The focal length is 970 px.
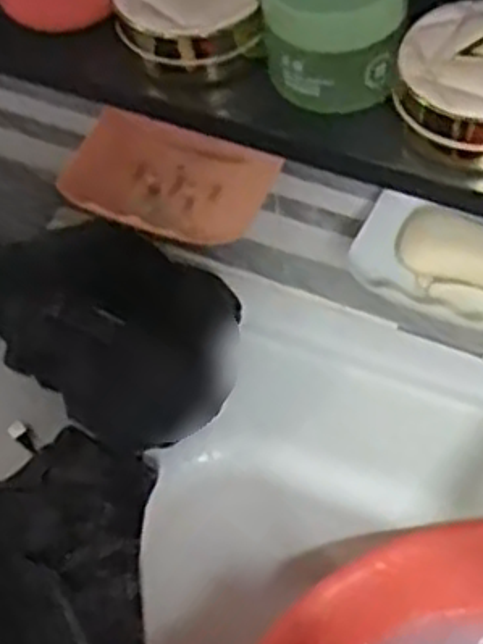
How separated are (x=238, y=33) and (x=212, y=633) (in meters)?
0.45

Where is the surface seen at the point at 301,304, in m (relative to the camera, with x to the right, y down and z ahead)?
(0.045, -0.013, 0.733)

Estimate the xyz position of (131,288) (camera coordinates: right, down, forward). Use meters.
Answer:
(-0.077, -0.023, 0.699)

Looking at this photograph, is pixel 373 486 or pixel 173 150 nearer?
pixel 173 150

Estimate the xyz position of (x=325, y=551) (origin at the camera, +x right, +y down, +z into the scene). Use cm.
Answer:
(6.5, 17.8, 74.1)

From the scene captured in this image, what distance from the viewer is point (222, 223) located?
23.92 inches

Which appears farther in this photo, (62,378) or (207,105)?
(62,378)

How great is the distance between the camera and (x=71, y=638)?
608 mm

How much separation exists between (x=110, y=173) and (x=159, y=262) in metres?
0.08

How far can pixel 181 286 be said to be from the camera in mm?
712

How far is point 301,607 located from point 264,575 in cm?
9.5

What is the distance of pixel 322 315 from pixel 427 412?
0.361 ft

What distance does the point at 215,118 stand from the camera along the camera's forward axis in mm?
479

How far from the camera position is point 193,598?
720mm

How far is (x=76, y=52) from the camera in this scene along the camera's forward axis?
0.52 metres

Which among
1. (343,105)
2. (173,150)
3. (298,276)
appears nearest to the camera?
(343,105)

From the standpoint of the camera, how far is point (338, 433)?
28.90 inches

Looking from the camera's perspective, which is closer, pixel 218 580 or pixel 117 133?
pixel 117 133

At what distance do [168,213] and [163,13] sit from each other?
0.18 metres

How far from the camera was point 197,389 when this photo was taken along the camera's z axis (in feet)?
2.35

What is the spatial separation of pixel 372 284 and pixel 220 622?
0.32m

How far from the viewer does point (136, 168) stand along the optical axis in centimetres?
65.4

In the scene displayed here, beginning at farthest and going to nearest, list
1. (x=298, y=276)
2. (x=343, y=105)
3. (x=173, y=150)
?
(x=298, y=276) → (x=173, y=150) → (x=343, y=105)
